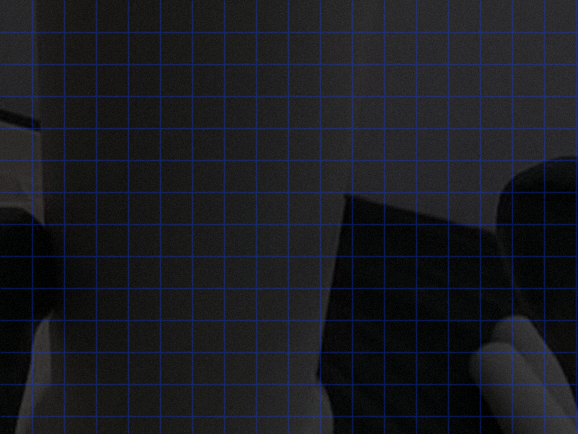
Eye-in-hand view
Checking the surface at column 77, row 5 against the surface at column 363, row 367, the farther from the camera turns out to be the surface at column 363, row 367.
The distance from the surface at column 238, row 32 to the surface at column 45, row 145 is 3 cm.
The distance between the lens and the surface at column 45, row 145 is 9 cm.
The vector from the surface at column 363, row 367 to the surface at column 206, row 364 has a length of 25 cm.
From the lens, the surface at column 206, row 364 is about 9 cm away.
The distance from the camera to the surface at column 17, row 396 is 9 cm.
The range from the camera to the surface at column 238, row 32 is 8 cm.
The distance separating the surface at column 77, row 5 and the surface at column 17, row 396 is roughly 4 cm.
